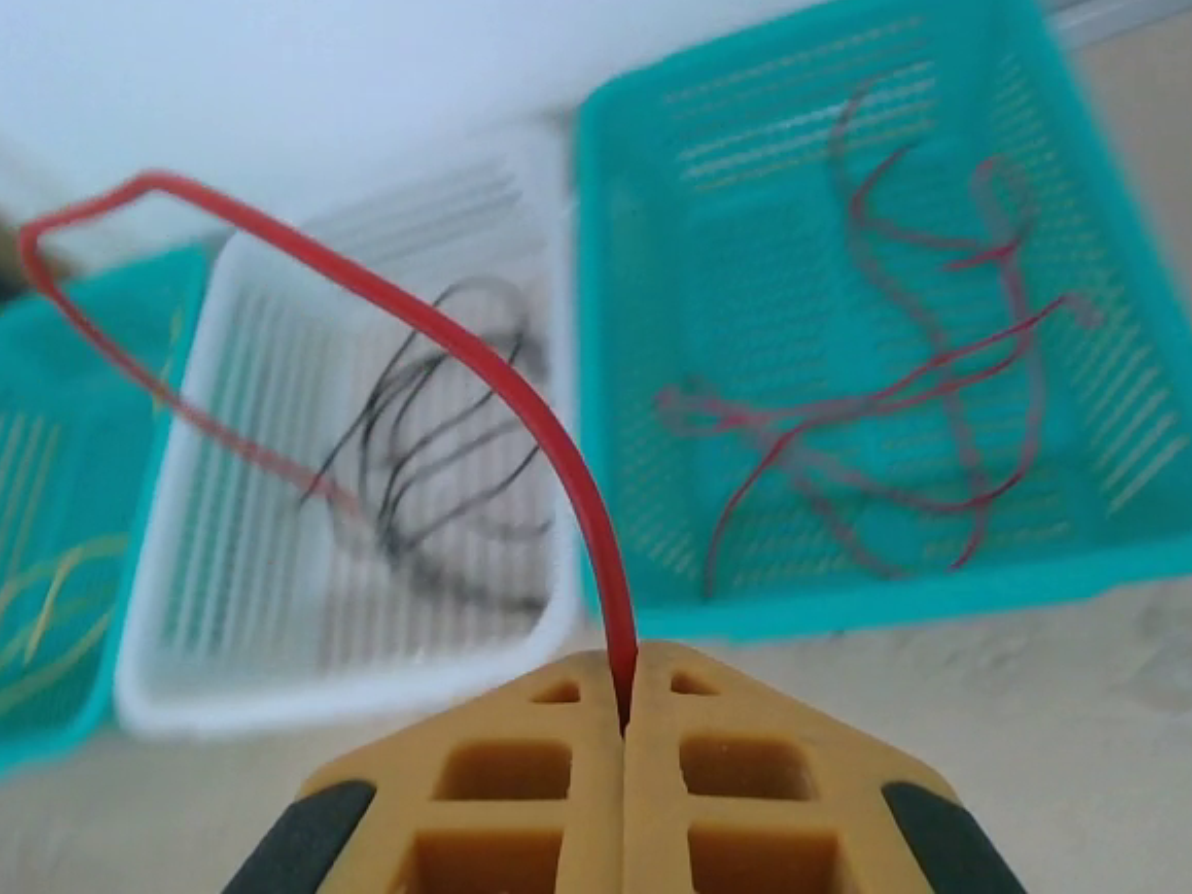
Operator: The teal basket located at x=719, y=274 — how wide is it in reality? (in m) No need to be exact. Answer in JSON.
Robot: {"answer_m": 0.26}
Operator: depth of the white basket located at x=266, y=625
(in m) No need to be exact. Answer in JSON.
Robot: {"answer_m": 0.50}
